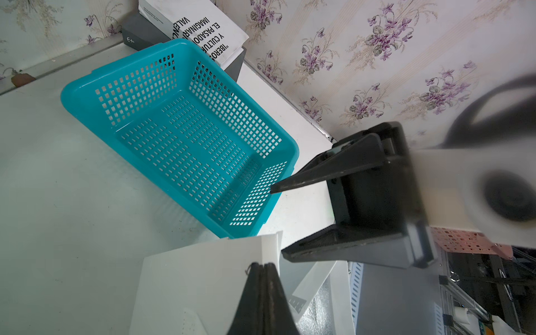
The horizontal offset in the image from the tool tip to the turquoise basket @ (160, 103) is 23.7 cm left.
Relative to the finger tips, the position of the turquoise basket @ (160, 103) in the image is higher.
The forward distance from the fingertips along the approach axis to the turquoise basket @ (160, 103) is 38.2 cm.
